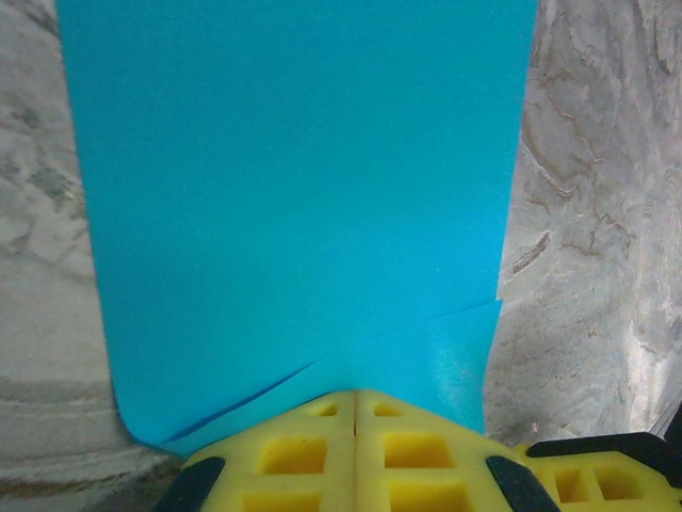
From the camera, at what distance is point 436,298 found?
0.108 m

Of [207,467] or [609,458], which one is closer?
[207,467]

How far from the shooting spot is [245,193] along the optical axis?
0.219 feet

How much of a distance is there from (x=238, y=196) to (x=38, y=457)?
45 millimetres

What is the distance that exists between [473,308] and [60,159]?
10.4 cm

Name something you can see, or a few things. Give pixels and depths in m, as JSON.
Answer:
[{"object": "paper", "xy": [299, 192], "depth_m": 0.073}]

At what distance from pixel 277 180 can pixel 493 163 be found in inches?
2.63

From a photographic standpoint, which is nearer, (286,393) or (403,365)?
(286,393)

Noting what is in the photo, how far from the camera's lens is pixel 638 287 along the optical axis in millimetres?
237

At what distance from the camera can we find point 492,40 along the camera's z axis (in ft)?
0.327

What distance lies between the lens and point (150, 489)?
67mm

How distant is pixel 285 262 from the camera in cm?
7.5

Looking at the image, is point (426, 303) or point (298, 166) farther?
point (426, 303)

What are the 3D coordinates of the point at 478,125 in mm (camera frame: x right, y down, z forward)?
(33, -33, 104)

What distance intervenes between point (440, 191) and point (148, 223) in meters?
0.065

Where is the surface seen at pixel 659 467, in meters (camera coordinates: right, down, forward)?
(0.086, 0.058, 0.114)

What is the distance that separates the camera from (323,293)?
0.082m

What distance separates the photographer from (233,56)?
6.1 cm
